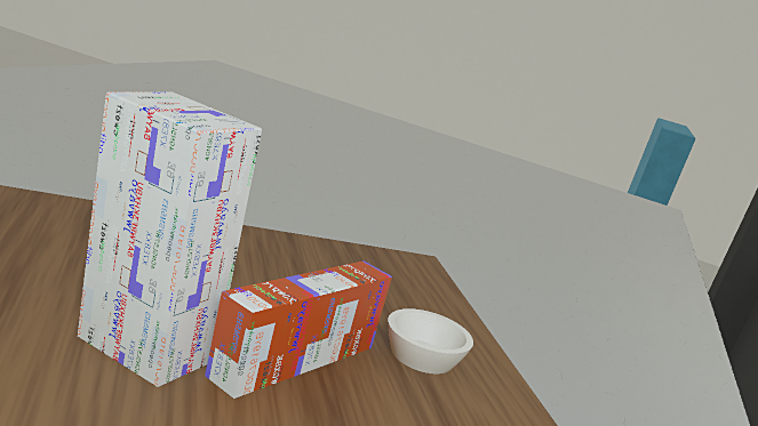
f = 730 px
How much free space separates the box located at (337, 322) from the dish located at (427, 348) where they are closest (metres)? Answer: 0.006
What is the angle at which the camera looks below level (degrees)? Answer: 17
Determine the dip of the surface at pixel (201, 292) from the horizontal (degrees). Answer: 90
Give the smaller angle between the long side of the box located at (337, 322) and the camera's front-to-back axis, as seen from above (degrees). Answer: 34
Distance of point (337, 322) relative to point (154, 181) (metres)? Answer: 0.128
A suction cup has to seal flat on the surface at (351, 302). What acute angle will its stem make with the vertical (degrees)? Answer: 90
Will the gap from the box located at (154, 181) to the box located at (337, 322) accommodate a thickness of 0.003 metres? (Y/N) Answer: Y
